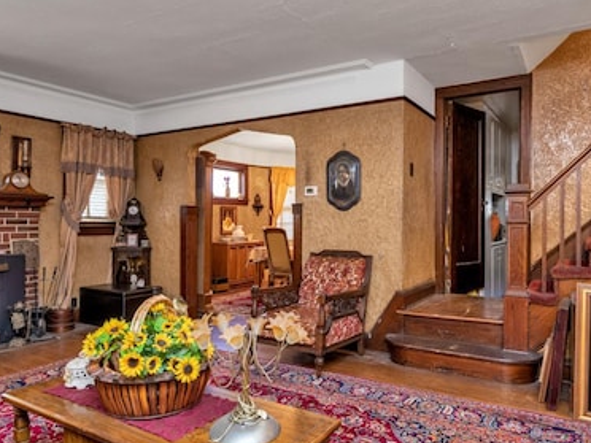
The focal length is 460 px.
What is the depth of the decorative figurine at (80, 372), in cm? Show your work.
Opposite edges: (78, 356), (78, 389)
True size ≈ 15.6 cm
Size in the image = 389 - 356 = 33 px
Distance from the camera = focal length * true size / size in the image = 460 * 15.6 / 33 = 217.5 cm
